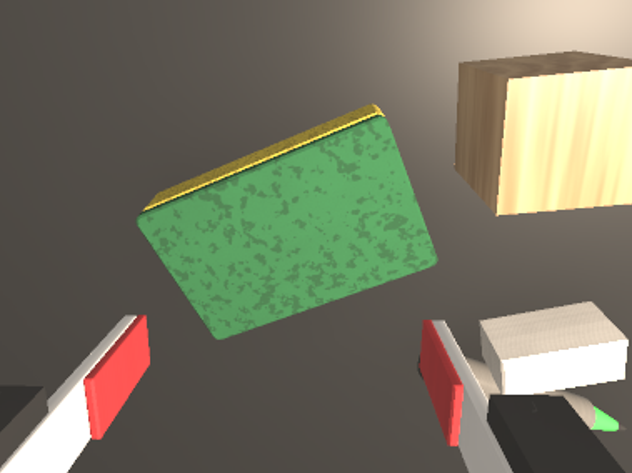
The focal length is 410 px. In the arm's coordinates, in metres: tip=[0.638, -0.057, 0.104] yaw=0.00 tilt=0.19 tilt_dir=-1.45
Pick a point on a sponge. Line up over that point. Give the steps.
Sponge: at (292, 225)
Where the gripper would land: (293, 243)
Offset right in the picture ≈ 0.000 m
Offset up in the picture ≈ 0.008 m
Picture right, in the arm's axes = (cos(yaw), sin(yaw)) = (cos(0.00), sin(0.00)) = (1.000, 0.000)
Picture up, in the arm's axes = (-sin(yaw), cos(yaw)) = (0.000, 1.000)
Move = offset right * picture right + offset up * picture up = 0.000 * (1.000, 0.000) + 0.008 * (0.000, 1.000) = (0.000, 0.008) m
New position = tip + move = (0.638, -0.057) + (0.000, 0.008) = (0.638, -0.049) m
Length of the move = sqrt(0.000^2 + 0.008^2) = 0.008 m
Lined up already (within 0.02 m)? 0.008 < 0.02, so yes
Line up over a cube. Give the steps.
Cube: at (554, 129)
Where the gripper would land: (293, 243)
Offset right in the picture ≈ 0.082 m
Offset up in the picture ≈ 0.053 m
Picture right, in the arm's axes = (cos(yaw), sin(yaw)) = (cos(0.00), sin(0.00)) = (1.000, 0.000)
Picture up, in the arm's axes = (-sin(yaw), cos(yaw)) = (0.000, 1.000)
Move = offset right * picture right + offset up * picture up = 0.082 * (1.000, 0.000) + 0.053 * (0.000, 1.000) = (0.082, 0.053) m
New position = tip + move = (0.638, -0.057) + (0.082, 0.053) = (0.720, -0.004) m
Length of the move = sqrt(0.082^2 + 0.053^2) = 0.098 m
Lined up already (within 0.02 m)? 0.098 >= 0.02, so no
